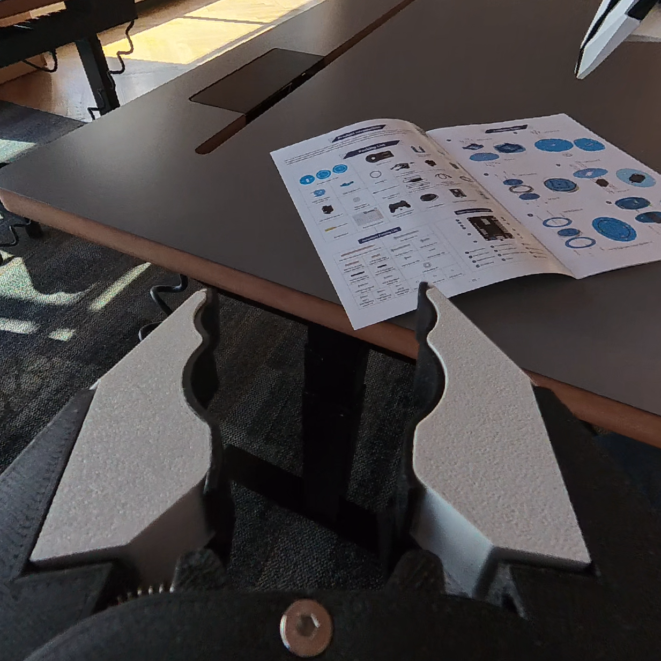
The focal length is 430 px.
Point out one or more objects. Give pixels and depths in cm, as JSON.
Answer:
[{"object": "bench", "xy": [151, 192], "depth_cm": 43.6}, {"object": "open booklet", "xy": [501, 203], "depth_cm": 44.2}, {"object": "grey carpet", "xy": [39, 314], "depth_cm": 134.8}]

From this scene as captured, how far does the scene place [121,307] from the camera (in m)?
1.377

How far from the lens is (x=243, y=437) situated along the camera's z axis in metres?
1.097

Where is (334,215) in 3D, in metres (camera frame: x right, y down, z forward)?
(0.003, -0.110, 0.412)

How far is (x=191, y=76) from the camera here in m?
0.647

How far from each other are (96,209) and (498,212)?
1.272 feet

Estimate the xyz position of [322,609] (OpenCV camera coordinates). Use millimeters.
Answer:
(-1, 34, 52)

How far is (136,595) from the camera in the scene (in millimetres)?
66

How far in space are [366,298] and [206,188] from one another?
223 millimetres

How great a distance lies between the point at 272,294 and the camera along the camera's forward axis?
0.367 m

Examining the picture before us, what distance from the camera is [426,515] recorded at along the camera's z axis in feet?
0.231

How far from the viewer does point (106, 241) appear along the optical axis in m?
0.413

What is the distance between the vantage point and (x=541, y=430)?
82mm

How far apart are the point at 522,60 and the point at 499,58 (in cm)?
3.8
